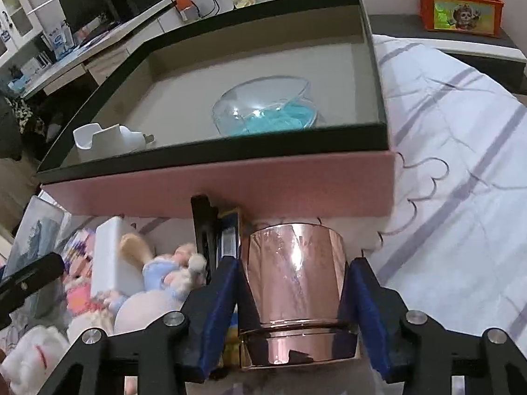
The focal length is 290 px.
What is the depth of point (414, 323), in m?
0.069
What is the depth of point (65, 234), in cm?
20.3
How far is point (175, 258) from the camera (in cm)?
13.4
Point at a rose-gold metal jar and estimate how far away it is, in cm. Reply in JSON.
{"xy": [291, 322], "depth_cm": 8.6}
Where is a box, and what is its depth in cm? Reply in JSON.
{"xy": [441, 13], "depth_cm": 80.5}
